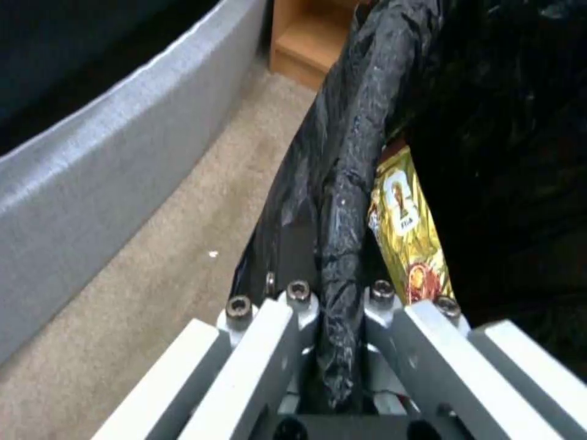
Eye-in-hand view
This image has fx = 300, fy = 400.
Give an estimate of the distance between the spot at pixel (157,58) and the spot at pixel (184,368).
A. 22.6 centimeters B. 45.9 centimeters C. 93.3 centimeters
B
Verify: the spot at pixel (184,365) has smaller depth from the camera than the spot at pixel (222,168).
A. Yes B. No
A
How far is the spot at pixel (59,231) to the spot at pixel (222,168)?
A. 7.7 centimeters B. 15.0 centimeters C. 29.2 centimeters
C
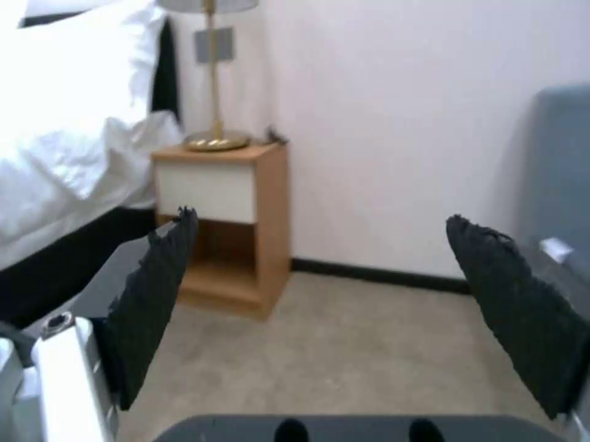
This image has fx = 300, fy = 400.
Give an estimate of the distance between the spot at pixel (431,86) and the spot at pixel (212,161).
A. 50.8 centimeters B. 75.5 centimeters
B
How far is the spot at pixel (365,390) to the spot at pixel (259,211)?
A. 49.6 centimeters B. 9.0 centimeters C. 15.9 centimeters D. 28.0 centimeters
A
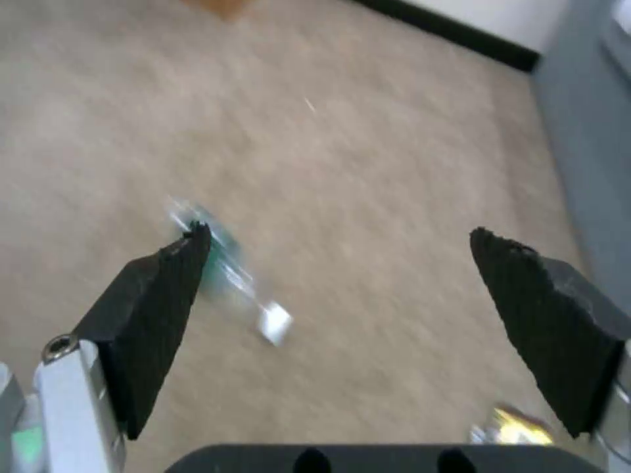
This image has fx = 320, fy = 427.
Give an estimate of the distance between the spot at pixel (495,67) and the spot at pixel (25,128).
A. 183.3 centimeters B. 60.8 centimeters C. 35.0 centimeters D. 105.6 centimeters
D
How far is the spot at pixel (506,157) to the spot at pixel (309,248)?
A. 49.1 centimeters B. 31.1 centimeters C. 77.7 centimeters D. 122.8 centimeters
A
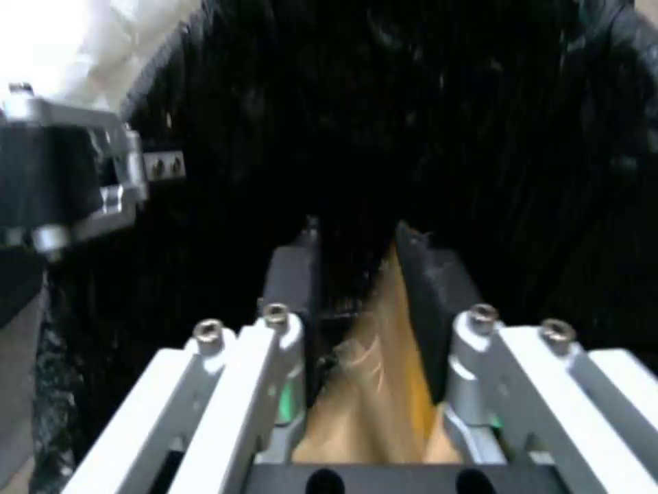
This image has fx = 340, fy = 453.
Give an estimate of the distance between the spot at pixel (93,368) and the spot at pixel (86,39).
A. 66.2 centimeters B. 36.1 centimeters
B
How far is the spot at pixel (237,155) to the spot at pixel (79,119)?
A. 56.7 centimeters B. 9.7 centimeters C. 31.4 centimeters D. 17.4 centimeters
B
